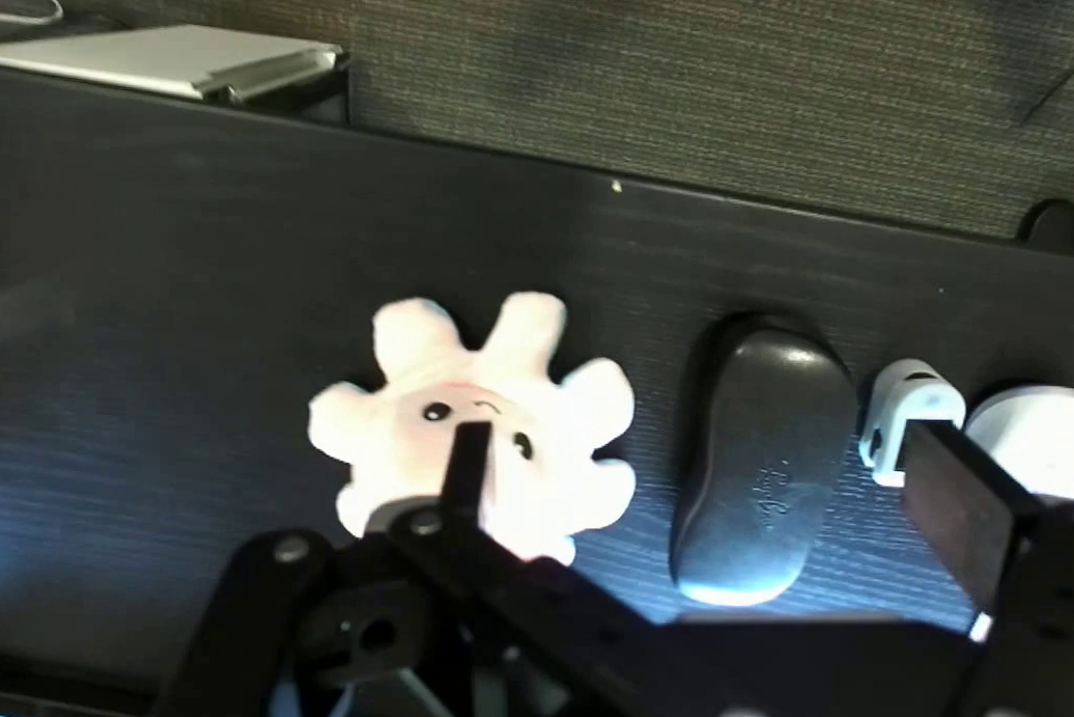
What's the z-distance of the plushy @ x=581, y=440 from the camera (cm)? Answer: About 39.7 cm
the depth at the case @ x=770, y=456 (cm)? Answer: About 39.5 cm
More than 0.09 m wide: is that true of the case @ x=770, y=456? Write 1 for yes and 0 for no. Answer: 0
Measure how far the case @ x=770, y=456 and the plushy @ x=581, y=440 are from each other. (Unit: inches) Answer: About 3.9 in
